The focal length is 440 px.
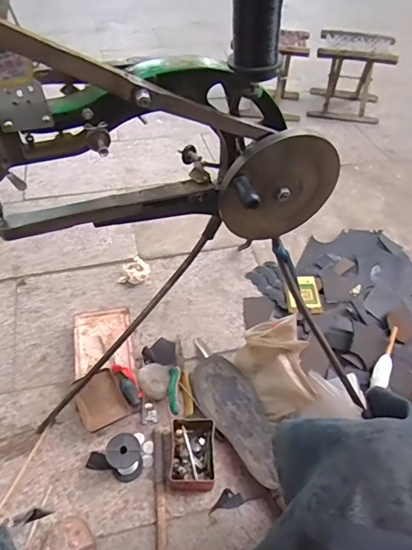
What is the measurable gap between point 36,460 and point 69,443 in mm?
64

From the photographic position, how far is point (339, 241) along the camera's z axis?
3.728 ft

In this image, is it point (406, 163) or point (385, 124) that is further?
point (385, 124)

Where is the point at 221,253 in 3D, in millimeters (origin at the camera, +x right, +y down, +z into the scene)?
(40, -57, 1148)

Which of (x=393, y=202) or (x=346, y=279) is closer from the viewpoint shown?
(x=346, y=279)

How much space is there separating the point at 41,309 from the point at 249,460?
22.91 inches

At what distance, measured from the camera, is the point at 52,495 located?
0.789m

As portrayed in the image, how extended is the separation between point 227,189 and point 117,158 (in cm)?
98.3

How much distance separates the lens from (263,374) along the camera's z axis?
87.6 cm

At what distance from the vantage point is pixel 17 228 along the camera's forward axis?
1.738 ft

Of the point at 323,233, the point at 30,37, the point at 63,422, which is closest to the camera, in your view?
the point at 30,37

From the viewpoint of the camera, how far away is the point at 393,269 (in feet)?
3.519

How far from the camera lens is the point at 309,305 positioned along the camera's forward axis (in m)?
1.008

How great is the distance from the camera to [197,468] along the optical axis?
77.9cm

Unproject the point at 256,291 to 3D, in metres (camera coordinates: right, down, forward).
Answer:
(0.125, 0.040, 1.064)

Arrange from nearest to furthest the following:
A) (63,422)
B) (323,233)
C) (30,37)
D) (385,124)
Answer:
(30,37) → (63,422) → (323,233) → (385,124)

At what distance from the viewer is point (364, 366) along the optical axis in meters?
0.915

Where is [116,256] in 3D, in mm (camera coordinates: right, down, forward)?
(-232, -48, 1129)

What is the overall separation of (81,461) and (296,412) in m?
0.419

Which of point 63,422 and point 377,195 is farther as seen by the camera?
point 377,195

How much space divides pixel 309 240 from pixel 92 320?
23.37 inches

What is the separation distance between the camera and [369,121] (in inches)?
62.16

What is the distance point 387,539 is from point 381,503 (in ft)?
0.100
